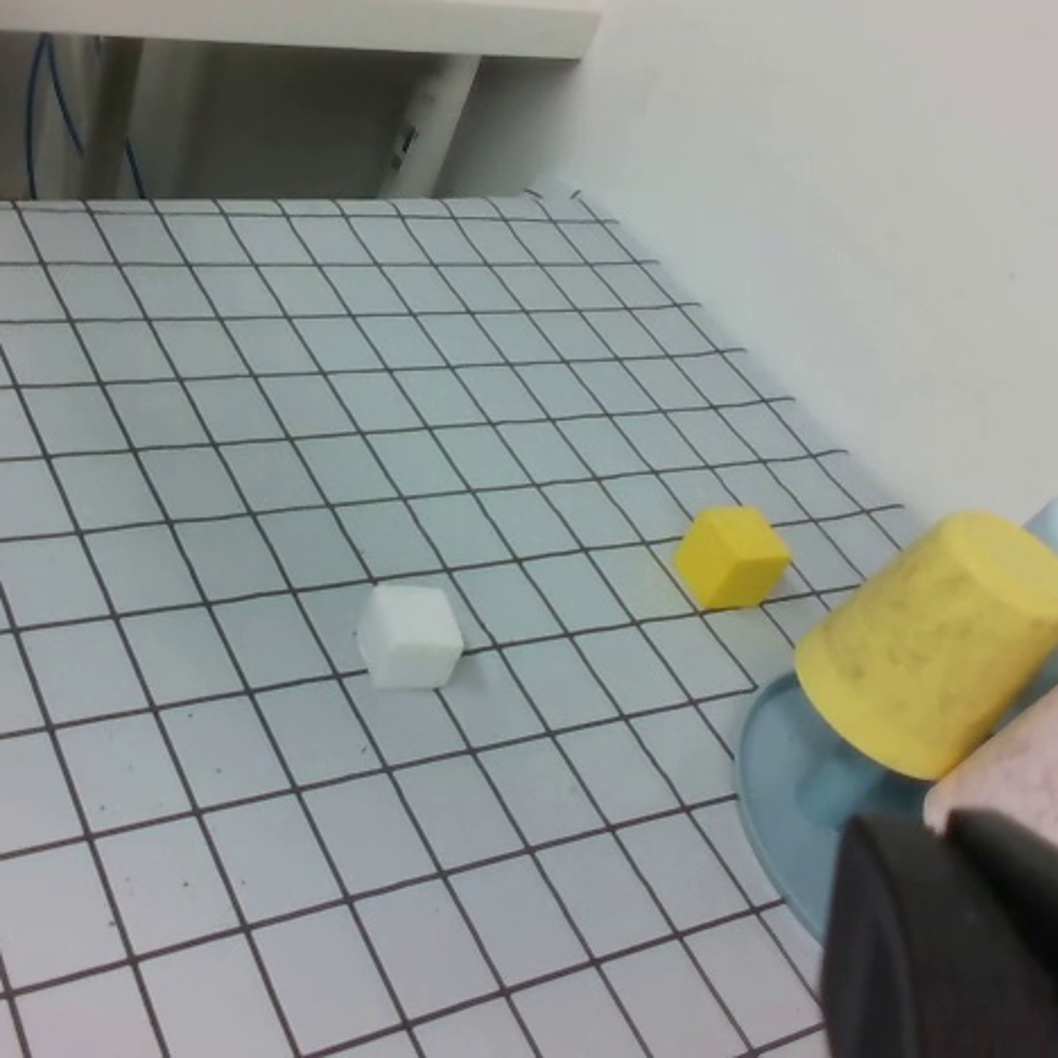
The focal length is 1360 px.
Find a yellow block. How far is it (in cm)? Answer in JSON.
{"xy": [733, 559], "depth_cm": 62.2}
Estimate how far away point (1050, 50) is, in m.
0.638
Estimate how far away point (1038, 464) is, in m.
0.686
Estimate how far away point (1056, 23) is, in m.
0.632
